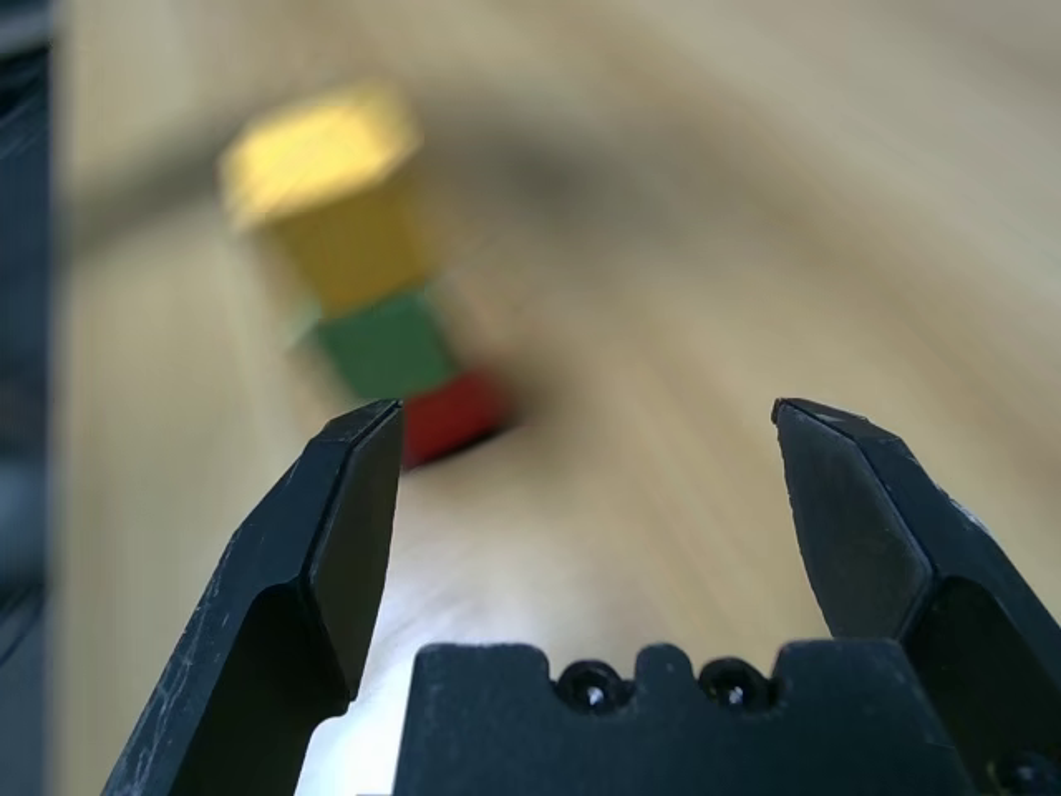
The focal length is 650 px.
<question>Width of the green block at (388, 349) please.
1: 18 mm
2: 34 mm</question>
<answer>2</answer>
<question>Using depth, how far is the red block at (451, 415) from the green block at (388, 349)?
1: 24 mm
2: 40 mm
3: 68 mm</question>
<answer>2</answer>
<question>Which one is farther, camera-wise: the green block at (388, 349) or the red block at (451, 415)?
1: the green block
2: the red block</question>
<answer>2</answer>
